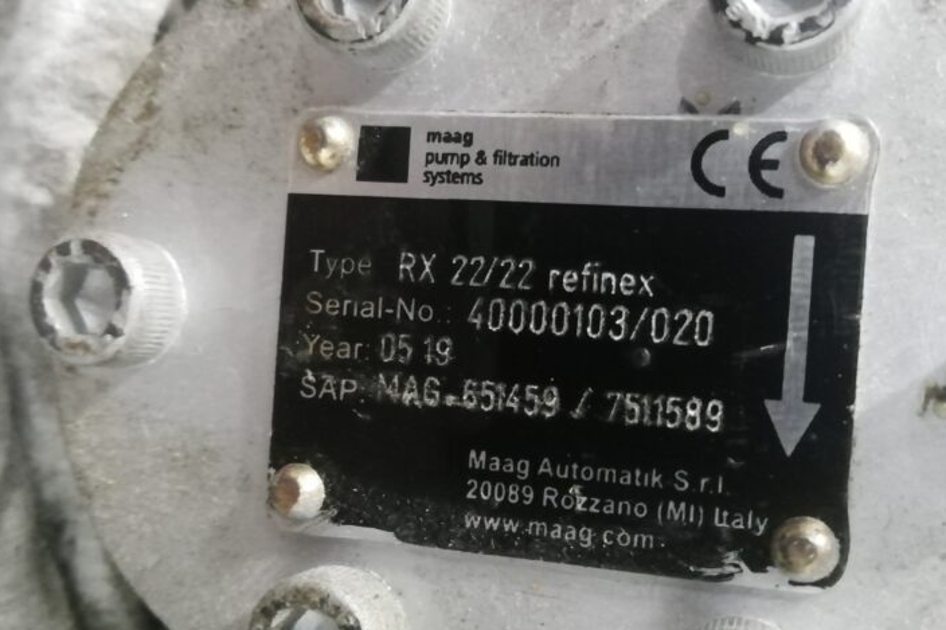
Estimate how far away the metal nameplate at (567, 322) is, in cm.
13.9
